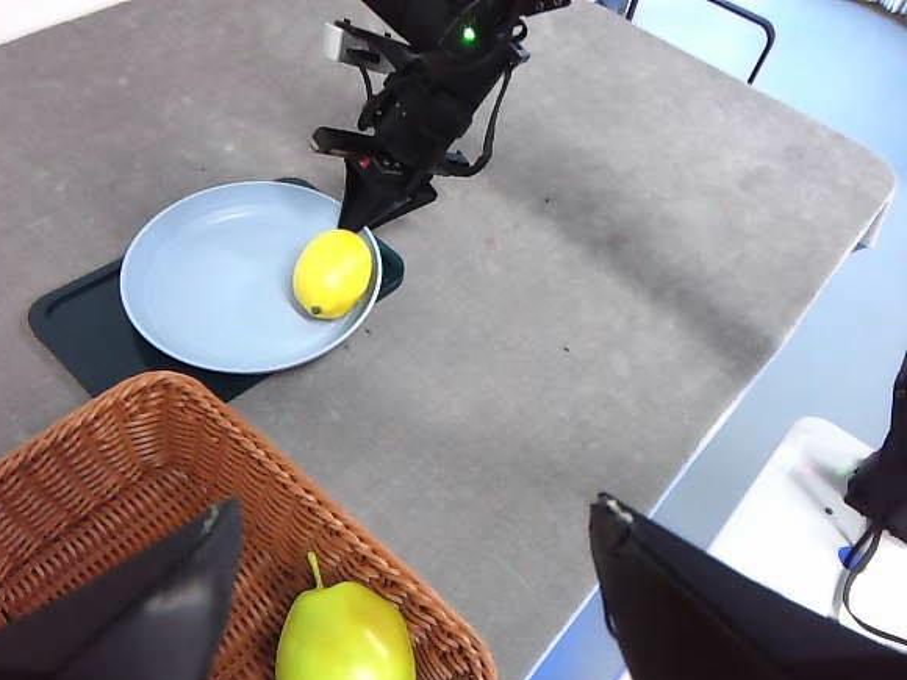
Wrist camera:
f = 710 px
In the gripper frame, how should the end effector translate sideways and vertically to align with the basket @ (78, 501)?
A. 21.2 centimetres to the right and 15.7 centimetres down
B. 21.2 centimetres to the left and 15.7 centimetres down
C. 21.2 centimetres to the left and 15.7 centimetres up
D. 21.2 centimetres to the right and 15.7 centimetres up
B
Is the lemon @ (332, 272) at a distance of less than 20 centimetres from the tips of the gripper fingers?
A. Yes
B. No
B
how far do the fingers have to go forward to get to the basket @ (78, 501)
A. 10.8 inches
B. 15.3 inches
A
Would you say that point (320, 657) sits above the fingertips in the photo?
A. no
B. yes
A
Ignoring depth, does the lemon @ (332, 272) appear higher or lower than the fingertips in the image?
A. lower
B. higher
B
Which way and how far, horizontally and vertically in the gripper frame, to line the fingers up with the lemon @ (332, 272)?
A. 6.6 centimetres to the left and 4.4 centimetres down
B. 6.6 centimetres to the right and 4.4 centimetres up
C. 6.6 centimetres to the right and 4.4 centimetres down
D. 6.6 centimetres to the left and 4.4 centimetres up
A
